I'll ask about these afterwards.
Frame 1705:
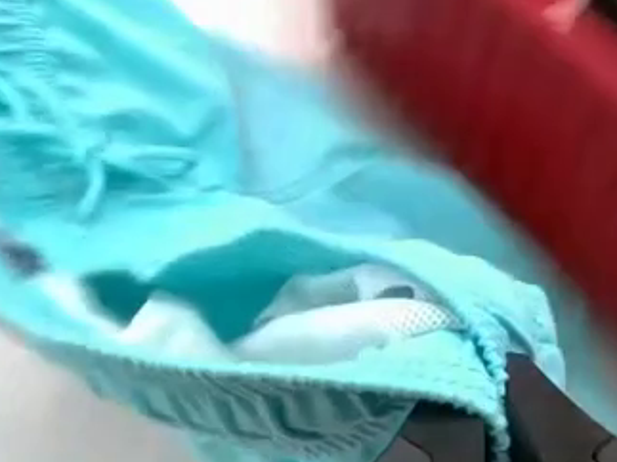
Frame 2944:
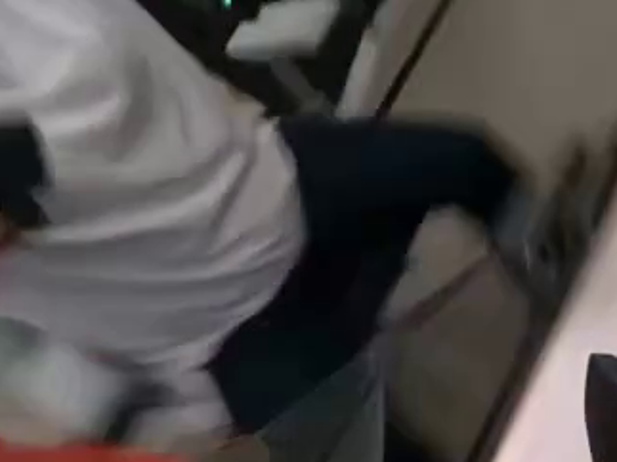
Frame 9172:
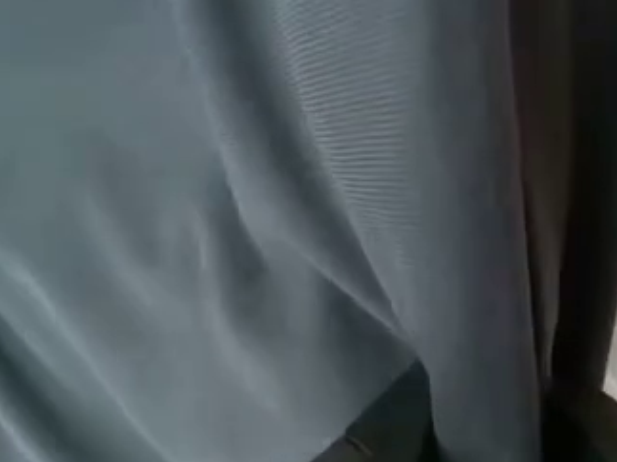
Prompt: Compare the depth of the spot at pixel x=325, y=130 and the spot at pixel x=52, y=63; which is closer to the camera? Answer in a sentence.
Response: Of the spot at pixel x=325, y=130 and the spot at pixel x=52, y=63, the camera is closer to the spot at pixel x=325, y=130.

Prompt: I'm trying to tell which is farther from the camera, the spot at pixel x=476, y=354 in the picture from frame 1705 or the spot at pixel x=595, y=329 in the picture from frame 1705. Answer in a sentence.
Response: Between the spot at pixel x=476, y=354 in the picture from frame 1705 and the spot at pixel x=595, y=329 in the picture from frame 1705, the more distant from the lens is the spot at pixel x=595, y=329 in the picture from frame 1705.

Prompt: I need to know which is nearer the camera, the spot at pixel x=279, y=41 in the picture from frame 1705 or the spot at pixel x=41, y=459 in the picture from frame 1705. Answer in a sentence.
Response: Between the spot at pixel x=41, y=459 in the picture from frame 1705 and the spot at pixel x=279, y=41 in the picture from frame 1705, the nearer to the camera turns out to be the spot at pixel x=41, y=459 in the picture from frame 1705.

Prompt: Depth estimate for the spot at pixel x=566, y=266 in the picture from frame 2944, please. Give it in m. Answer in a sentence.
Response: The spot at pixel x=566, y=266 in the picture from frame 2944 appears at a camera distance of 0.334 m.

